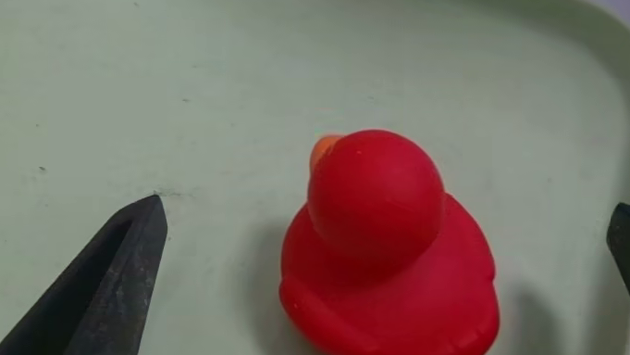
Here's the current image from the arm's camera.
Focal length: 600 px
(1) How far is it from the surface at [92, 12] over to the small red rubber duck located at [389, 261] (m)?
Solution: 0.126
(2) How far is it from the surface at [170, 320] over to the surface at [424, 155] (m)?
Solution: 0.066
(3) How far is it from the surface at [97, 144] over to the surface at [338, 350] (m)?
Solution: 0.086
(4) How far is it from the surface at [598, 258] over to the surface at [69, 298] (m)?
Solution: 0.122
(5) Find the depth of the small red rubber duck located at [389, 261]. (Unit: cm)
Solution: 11.2
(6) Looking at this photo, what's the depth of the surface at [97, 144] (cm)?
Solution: 15.8
